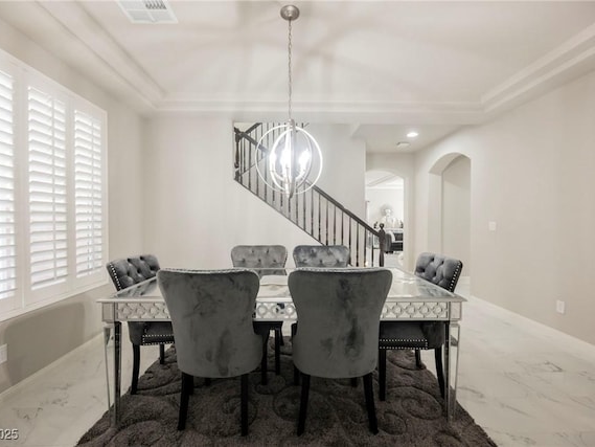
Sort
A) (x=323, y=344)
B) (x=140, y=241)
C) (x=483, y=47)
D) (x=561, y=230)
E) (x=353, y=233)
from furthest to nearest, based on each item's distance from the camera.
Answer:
(x=353, y=233) → (x=140, y=241) → (x=561, y=230) → (x=483, y=47) → (x=323, y=344)

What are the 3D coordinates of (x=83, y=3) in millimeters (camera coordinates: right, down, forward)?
(-1512, -1547, 2098)

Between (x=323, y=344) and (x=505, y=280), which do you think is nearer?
(x=323, y=344)

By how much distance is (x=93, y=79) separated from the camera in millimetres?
2918

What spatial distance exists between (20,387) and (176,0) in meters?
2.94

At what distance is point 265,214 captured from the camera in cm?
429

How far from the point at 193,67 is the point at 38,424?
3.10 metres

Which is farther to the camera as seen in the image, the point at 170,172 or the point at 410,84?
the point at 170,172

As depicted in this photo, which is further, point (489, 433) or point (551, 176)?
point (551, 176)

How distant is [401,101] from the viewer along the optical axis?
3.82m

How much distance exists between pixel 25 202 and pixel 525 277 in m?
5.01

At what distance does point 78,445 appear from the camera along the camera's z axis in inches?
63.2

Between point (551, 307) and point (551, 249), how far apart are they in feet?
2.06

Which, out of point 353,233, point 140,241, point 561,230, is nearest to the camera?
point 561,230

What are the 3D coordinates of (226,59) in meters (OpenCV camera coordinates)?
(-0.69, -1.58, 2.88)

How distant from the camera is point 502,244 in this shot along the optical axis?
402cm

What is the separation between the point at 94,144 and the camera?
2952mm

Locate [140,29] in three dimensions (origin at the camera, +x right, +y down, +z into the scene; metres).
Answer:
(-1.27, -1.56, 2.42)

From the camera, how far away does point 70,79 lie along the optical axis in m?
2.69

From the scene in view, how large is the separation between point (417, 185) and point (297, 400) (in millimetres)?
5507

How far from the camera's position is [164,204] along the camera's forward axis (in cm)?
406

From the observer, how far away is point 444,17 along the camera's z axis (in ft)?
7.47

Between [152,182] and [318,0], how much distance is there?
3056 mm
